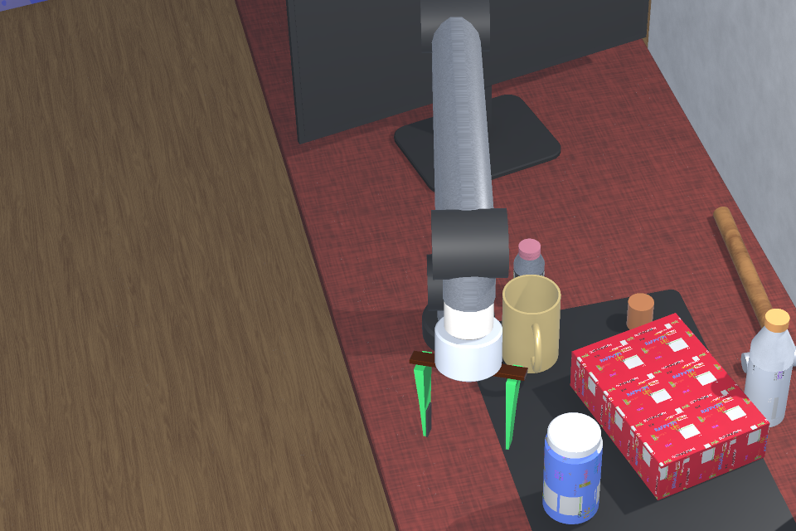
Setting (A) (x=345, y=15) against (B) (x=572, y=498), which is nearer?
(B) (x=572, y=498)

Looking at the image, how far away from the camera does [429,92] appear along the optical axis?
9.037 feet

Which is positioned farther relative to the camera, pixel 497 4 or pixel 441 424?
pixel 497 4

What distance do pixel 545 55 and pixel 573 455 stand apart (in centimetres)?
79.1

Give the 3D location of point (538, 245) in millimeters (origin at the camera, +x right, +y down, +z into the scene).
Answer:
(191, -28, 2554)

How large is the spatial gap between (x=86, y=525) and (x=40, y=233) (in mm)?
808

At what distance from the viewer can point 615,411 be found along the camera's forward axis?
93.63 inches

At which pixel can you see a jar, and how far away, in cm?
(572, 468), 224.3 cm

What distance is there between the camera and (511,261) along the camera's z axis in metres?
2.677

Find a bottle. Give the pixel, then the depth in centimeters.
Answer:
[771, 367], 235.5 centimeters

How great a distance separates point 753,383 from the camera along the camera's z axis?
239.0 cm

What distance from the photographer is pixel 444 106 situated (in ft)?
7.041

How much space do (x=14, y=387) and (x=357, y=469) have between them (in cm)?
69.7

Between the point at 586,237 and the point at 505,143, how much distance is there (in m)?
0.233

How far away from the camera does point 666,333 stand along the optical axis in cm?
246.8

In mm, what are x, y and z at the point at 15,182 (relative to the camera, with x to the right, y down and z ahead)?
(-823, -177, 4034)

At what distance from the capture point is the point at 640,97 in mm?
2947

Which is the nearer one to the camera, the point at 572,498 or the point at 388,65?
the point at 572,498

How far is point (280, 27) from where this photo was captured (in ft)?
10.213
